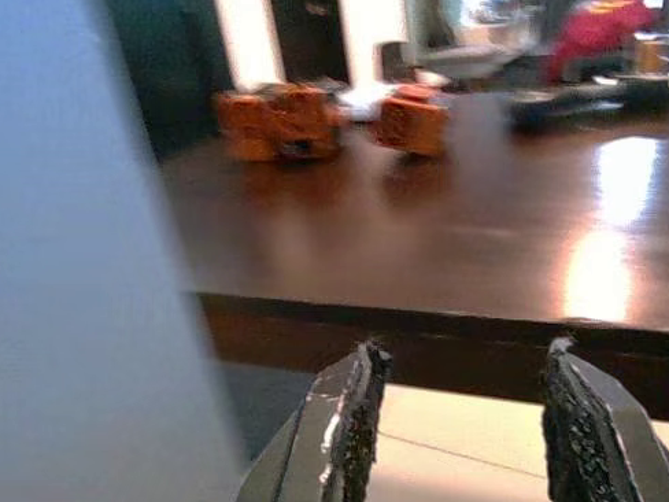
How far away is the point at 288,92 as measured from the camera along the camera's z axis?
2.453 ft

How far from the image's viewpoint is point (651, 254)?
1.136 feet

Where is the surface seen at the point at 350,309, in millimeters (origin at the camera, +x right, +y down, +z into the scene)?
(10, 37, 357)

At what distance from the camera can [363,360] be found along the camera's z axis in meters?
0.103

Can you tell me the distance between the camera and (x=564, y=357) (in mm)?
101

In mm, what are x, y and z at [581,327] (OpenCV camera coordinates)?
(134, 41, 293)

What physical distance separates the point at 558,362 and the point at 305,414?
4.8 cm

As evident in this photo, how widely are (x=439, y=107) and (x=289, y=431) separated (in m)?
0.618

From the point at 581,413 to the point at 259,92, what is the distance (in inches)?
29.89

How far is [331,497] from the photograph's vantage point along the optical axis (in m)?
0.073

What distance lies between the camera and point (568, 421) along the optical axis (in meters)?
0.089

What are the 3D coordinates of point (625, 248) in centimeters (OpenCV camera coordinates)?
(19.6, -0.2, 36.1)

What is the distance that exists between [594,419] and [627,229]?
13.84 inches

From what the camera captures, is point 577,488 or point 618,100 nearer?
point 577,488

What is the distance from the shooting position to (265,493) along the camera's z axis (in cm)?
7.4

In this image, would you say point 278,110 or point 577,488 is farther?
point 278,110

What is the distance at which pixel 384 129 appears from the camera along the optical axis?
2.385 ft

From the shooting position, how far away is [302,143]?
768 mm

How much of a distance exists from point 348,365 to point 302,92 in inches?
26.75

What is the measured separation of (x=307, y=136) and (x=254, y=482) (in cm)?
70.3
